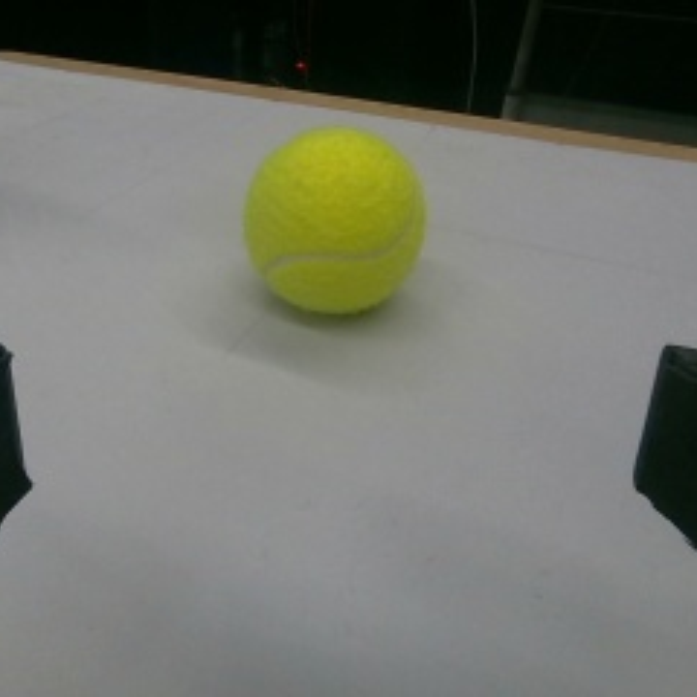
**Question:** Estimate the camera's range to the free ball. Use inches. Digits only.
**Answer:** 7.9

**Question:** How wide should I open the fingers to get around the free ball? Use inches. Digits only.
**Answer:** 2.5

